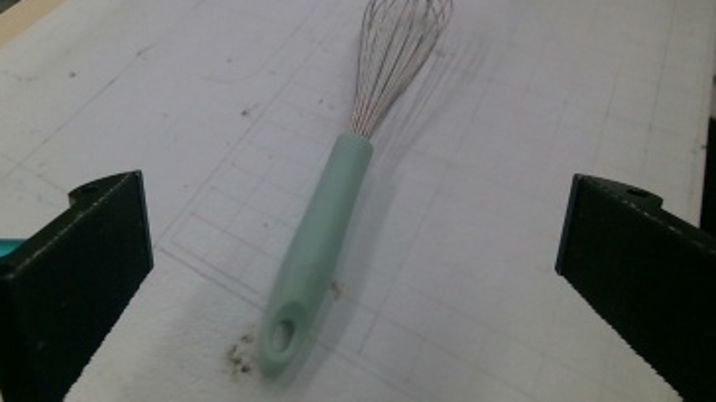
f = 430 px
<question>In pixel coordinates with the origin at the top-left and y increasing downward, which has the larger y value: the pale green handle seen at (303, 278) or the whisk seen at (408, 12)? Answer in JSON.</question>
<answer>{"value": "the pale green handle"}</answer>
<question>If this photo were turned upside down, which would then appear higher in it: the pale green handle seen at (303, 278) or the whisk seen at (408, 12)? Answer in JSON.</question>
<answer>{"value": "the pale green handle"}</answer>
